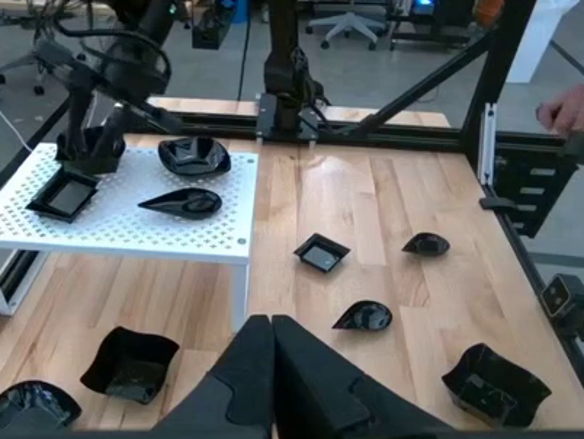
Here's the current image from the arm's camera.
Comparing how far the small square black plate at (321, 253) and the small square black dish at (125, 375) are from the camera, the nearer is the small square black dish.
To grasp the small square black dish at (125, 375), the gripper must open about 0.082 metres.
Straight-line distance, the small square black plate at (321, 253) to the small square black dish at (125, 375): 0.334 metres.
